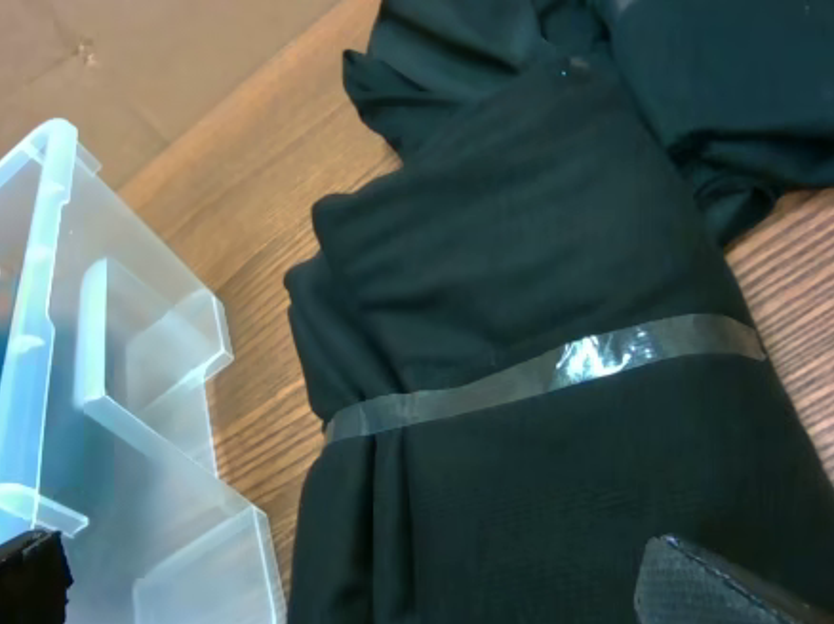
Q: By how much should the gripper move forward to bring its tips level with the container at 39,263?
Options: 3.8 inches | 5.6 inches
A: 5.6 inches
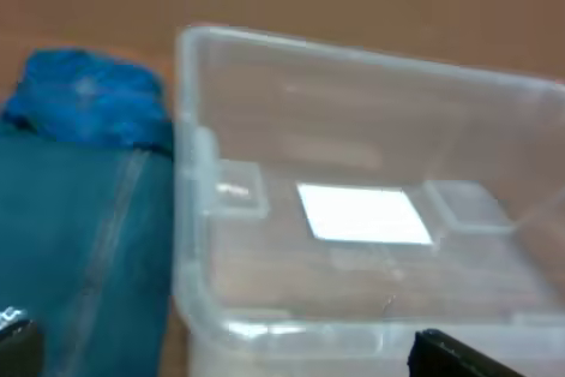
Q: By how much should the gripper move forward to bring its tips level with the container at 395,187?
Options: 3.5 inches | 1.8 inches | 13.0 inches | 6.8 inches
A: 13.0 inches
